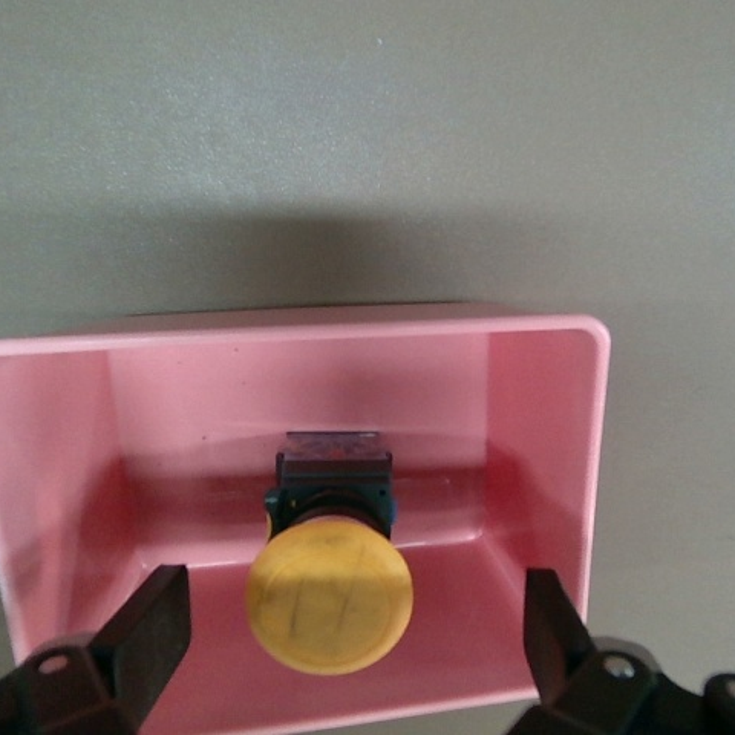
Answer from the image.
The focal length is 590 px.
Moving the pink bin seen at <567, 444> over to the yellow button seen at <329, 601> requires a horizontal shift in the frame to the left.
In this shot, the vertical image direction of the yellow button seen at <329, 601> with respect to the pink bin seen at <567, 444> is down.
